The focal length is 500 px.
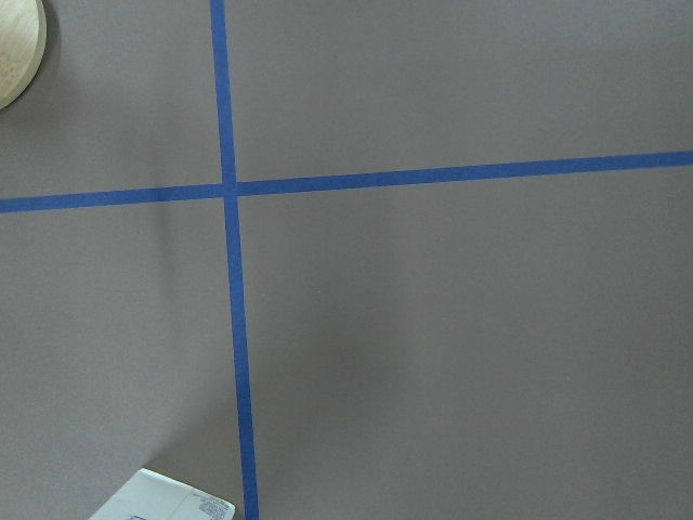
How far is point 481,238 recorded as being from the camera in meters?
0.36

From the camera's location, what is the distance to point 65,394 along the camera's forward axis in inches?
14.35

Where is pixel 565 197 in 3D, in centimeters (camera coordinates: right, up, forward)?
(15.5, 4.6, 35.7)

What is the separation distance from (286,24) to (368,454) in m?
0.31

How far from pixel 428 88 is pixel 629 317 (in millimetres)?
217

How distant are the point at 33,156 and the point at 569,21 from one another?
0.40 metres

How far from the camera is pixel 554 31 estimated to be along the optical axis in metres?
0.36

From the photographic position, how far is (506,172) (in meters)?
0.36

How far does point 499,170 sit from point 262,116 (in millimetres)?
174

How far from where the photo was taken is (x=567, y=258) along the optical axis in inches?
14.08

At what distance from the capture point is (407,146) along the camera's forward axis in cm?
35.9

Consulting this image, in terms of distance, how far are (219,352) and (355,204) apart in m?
0.14

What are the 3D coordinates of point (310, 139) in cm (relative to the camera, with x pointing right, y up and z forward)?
(-2.6, 8.9, 36.1)

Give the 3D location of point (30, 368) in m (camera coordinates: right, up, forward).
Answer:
(-0.230, -0.077, 0.365)

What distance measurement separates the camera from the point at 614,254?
0.36m

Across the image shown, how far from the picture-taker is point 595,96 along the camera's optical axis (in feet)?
1.17

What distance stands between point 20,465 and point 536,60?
47.4 centimetres

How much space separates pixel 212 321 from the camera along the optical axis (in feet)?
1.19
